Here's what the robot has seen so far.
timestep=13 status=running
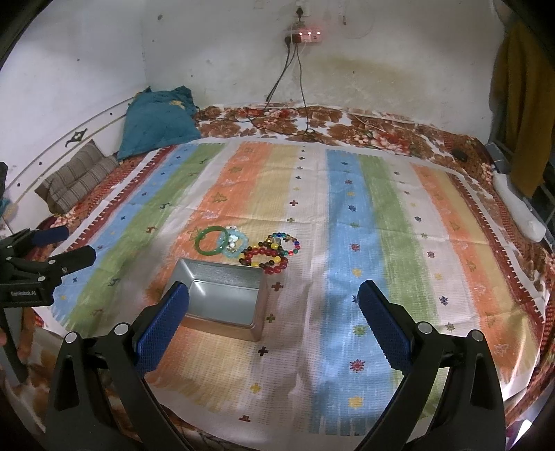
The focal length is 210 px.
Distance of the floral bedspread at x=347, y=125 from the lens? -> roughly 84.8 centimetres
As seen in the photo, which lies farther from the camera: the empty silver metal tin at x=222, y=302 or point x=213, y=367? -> the empty silver metal tin at x=222, y=302
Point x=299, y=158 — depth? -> roughly 67.1 centimetres
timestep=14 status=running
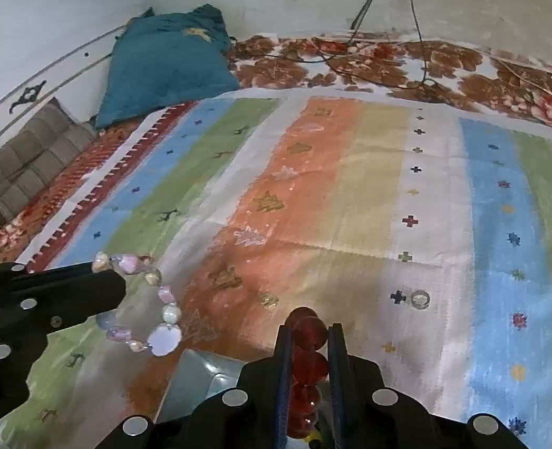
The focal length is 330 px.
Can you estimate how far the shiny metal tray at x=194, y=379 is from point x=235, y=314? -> roughly 9.6 centimetres
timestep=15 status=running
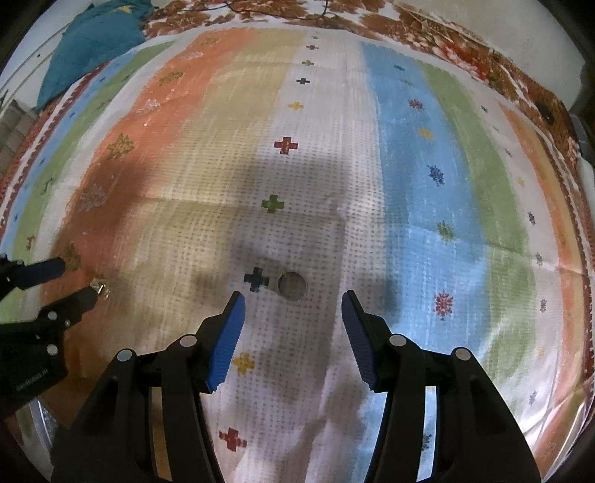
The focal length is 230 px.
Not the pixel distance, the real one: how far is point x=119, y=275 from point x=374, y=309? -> roughly 19.2 centimetres
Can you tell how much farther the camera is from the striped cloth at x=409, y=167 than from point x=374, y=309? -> roughly 4.2 centimetres
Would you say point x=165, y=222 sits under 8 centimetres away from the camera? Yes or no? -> no
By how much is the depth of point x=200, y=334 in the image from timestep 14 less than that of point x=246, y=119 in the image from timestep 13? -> 59.8 centimetres
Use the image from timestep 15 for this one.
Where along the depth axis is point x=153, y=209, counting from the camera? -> roughly 16.1 centimetres
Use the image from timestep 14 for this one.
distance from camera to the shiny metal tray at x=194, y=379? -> roughly 24.7 centimetres
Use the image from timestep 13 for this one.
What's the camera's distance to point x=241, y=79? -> roughly 92.3 centimetres
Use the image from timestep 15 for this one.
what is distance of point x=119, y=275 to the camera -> roughly 14.0 centimetres
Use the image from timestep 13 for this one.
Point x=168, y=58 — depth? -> roughly 84.2 centimetres
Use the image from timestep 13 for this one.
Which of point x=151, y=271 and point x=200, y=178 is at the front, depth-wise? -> point x=151, y=271
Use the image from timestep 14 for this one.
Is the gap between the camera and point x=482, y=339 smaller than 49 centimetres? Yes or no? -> yes
